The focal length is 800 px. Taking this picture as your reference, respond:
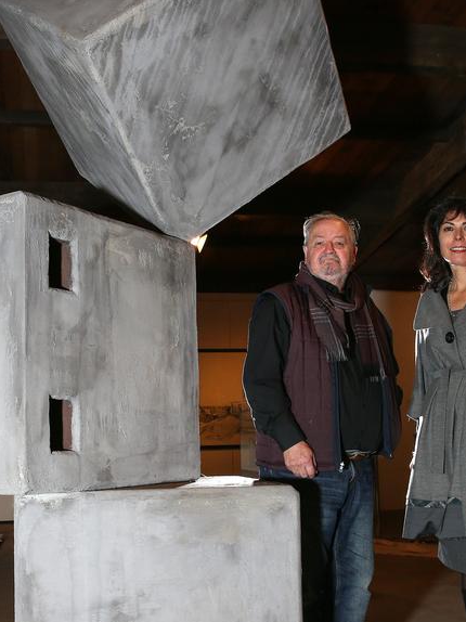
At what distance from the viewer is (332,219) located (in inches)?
91.3

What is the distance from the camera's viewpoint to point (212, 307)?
8.82 m

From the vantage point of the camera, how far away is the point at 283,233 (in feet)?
26.2

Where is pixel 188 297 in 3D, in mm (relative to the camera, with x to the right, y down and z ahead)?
(-125, -37, 2207)

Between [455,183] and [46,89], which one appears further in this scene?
[455,183]

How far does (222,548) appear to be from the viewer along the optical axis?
6.11 ft

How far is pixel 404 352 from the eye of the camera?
8.31 meters

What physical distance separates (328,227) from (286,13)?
0.58m

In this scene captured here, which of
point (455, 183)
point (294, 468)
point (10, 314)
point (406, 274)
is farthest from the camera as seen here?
point (406, 274)

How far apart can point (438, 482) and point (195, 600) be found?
703 mm

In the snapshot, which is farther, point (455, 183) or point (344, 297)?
point (455, 183)

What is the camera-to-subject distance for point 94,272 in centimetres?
192

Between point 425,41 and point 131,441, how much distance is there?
3390mm

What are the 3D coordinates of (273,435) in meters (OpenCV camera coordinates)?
(0.11, 0.34, 2.15)

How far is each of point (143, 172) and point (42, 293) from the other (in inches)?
16.5

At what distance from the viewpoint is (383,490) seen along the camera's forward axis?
8.11 meters

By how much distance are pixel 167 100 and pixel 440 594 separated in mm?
2869

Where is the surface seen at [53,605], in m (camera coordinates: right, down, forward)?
(-0.40, 0.66, 1.74)

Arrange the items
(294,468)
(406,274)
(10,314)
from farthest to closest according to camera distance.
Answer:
(406,274) → (294,468) → (10,314)

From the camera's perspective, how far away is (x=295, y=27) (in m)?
2.14

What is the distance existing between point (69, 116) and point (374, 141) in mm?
4134

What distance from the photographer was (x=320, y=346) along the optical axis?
2.22m
